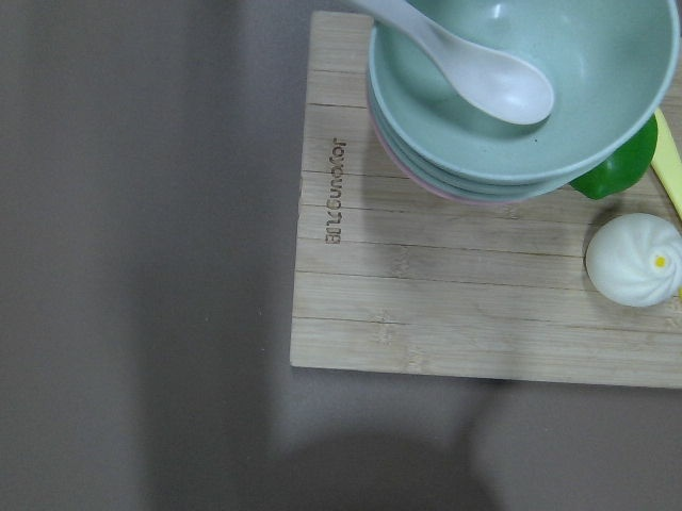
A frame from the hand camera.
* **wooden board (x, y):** (426,319)
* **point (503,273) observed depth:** 336 mm
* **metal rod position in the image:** not in view
